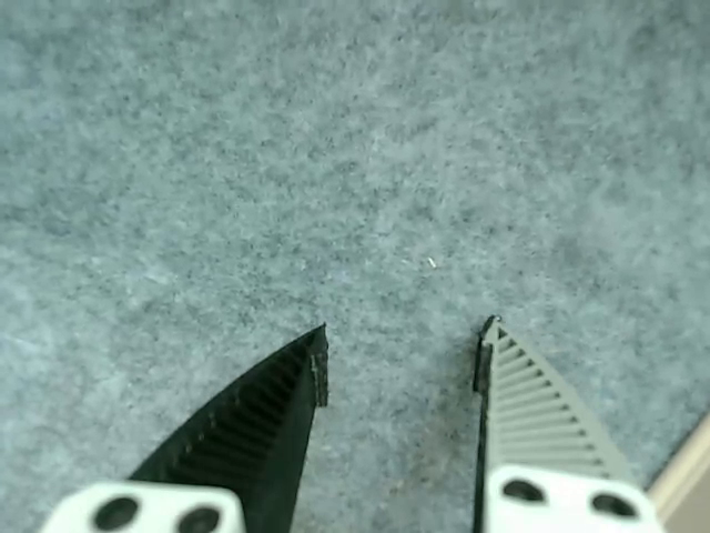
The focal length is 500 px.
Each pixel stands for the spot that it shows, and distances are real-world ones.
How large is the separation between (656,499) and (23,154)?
18.6 cm

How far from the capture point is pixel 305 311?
12.7cm

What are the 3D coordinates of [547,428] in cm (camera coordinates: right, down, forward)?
(3.5, 2.8, 9.0)

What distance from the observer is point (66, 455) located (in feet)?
0.435

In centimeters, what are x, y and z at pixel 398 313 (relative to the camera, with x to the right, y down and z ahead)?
(1.2, 1.1, 12.8)

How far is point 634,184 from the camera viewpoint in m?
0.124

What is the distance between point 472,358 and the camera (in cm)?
13.0

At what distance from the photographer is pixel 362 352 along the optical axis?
129mm

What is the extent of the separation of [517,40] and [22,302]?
13.6cm

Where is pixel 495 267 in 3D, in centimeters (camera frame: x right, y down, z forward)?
(3.6, 0.0, 12.7)

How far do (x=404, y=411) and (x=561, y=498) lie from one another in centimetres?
6.2

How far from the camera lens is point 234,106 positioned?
11.9 cm

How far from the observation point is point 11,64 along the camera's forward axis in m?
0.116

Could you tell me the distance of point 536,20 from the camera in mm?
118

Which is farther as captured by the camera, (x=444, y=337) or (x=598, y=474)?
(x=444, y=337)

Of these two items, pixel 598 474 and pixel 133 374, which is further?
pixel 133 374

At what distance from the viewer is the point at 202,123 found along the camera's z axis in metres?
0.119

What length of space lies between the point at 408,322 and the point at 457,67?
6.3 centimetres

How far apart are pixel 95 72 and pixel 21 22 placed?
0.020m

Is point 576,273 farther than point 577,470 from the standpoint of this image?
Yes
